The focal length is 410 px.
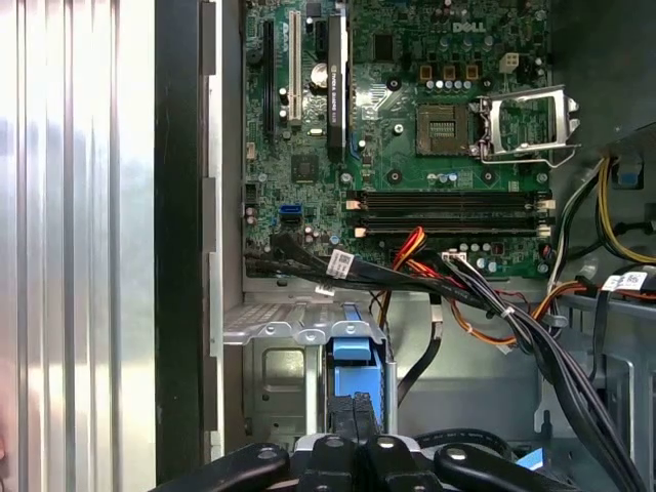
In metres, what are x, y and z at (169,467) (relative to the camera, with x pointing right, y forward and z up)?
(-0.064, 0.166, -0.090)

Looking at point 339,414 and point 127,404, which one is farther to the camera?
point 127,404

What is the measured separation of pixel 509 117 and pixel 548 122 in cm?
2.9

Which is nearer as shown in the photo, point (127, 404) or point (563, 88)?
point (563, 88)

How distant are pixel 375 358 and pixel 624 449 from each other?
0.492 ft

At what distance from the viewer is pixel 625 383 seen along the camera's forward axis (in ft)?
0.81

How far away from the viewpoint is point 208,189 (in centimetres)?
17.2

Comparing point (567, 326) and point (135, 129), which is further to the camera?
point (135, 129)

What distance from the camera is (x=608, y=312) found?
0.25 meters

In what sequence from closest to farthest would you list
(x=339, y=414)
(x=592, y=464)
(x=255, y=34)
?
(x=339, y=414)
(x=592, y=464)
(x=255, y=34)

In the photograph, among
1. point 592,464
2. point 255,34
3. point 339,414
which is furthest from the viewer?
point 255,34

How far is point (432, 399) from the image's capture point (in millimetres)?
341

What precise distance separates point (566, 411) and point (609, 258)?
16.6 cm

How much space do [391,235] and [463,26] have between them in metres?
0.18

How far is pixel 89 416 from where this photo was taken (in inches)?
13.41

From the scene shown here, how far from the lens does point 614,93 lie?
262 mm

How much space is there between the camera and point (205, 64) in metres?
0.17

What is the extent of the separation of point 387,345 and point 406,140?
0.19m

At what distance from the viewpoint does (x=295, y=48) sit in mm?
317

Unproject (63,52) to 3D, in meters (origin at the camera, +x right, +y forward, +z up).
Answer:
(-0.222, 0.340, 0.167)

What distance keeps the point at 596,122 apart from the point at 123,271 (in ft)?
1.24

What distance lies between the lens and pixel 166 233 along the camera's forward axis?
0.547ft

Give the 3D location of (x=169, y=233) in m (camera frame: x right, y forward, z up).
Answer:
(-0.064, 0.167, 0.007)
